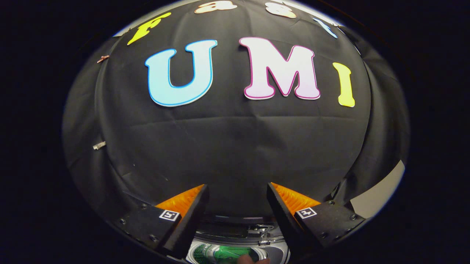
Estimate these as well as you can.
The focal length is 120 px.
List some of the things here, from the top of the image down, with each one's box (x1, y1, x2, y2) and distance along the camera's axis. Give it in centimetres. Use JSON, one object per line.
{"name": "pink letter M", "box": [239, 37, 320, 100], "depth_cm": 35.6}
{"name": "blue letter U", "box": [145, 40, 217, 107], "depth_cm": 37.3}

